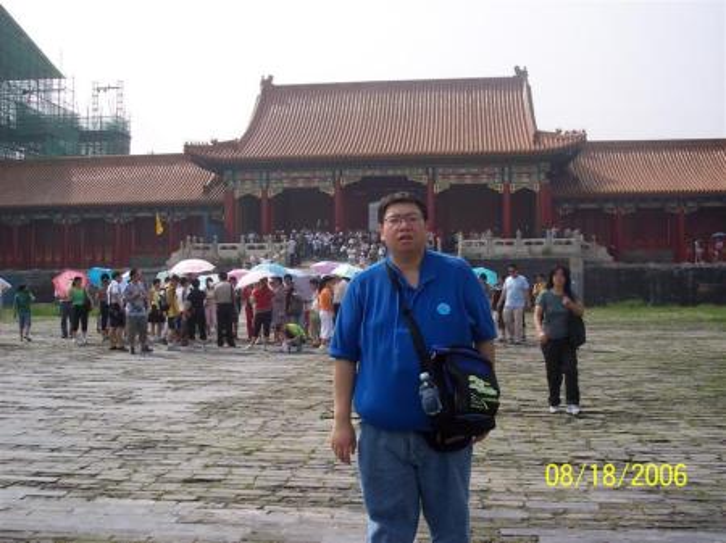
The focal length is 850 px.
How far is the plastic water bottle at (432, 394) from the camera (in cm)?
311.5
